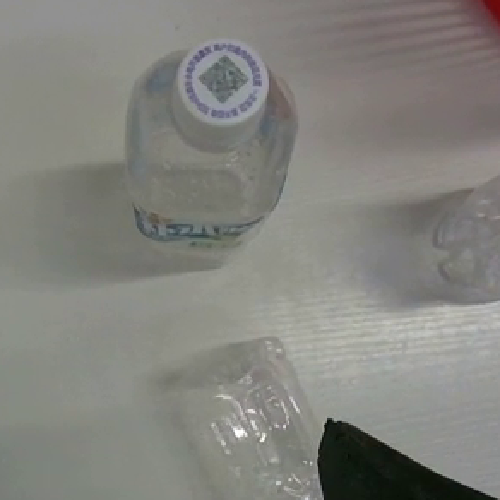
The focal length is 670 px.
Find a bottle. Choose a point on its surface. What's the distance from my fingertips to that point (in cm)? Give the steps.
Where the fingertips would meet: at (121, 435), depth ≈ 14.9 cm
Bottle: at (211, 120), depth ≈ 20.8 cm
Ahead = object depth - fingertip depth = 20.8 - 14.9 = 5.9 cm
Right of the fingertips ≈ 2.5 cm
Down from the fingertips ≈ -9.0 cm
Straight-line distance = √(ahead² + right² + down²) = √(5.9² + 2.5² + (-9.0)²) = 11.0 cm
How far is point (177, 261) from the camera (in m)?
0.399
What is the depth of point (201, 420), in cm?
39.7
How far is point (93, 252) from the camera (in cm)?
40.0
